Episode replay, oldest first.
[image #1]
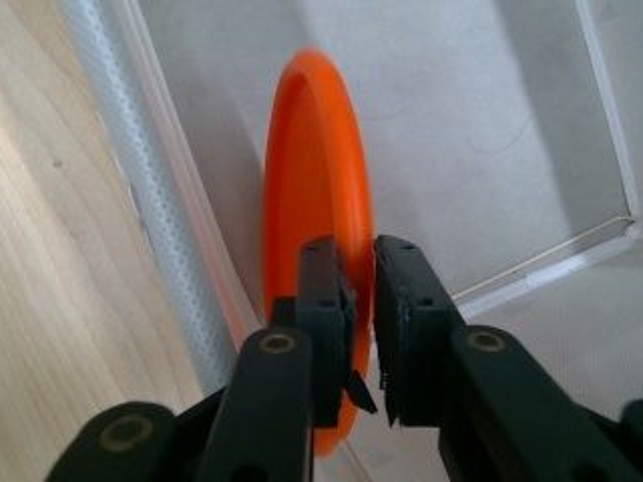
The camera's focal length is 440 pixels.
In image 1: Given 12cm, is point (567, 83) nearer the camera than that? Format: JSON {"result": false}
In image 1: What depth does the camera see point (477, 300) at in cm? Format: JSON {"result_cm": 28.4}
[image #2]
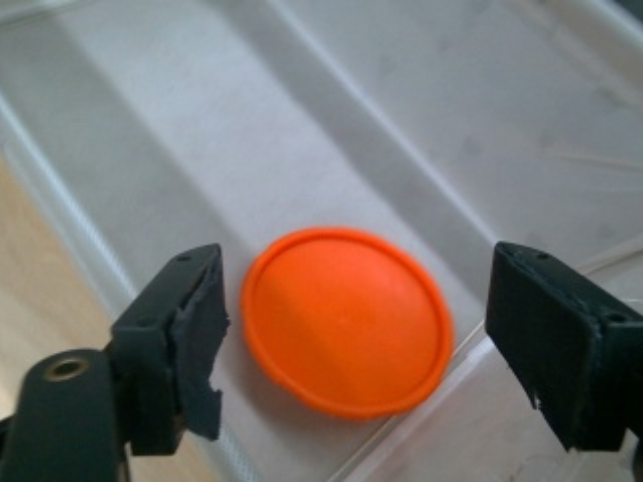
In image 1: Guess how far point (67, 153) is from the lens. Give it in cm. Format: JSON {"result_cm": 23.8}
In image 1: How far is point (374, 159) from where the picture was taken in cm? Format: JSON {"result_cm": 26.6}
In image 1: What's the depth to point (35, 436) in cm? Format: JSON {"result_cm": 24.5}
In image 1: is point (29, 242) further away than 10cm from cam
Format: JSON {"result": true}
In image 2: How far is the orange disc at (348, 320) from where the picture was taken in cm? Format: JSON {"result_cm": 30.1}
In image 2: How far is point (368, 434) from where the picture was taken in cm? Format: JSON {"result_cm": 29.8}
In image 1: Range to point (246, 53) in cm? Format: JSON {"result_cm": 25.1}
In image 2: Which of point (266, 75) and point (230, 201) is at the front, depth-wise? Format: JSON {"result": "point (230, 201)"}
